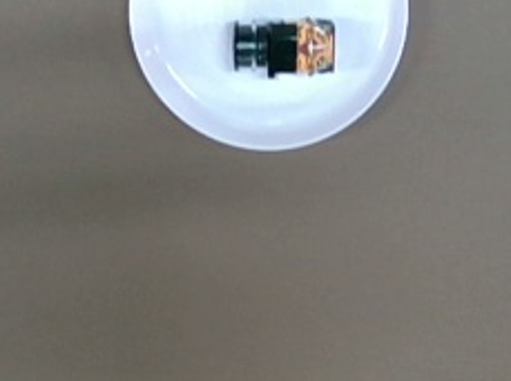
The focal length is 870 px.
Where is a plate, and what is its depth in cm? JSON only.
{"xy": [364, 94], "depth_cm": 58.7}
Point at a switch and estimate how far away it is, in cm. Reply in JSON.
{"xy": [282, 47], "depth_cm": 57.1}
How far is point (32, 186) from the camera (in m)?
0.63
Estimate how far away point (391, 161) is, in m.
0.61
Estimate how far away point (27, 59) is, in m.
0.60
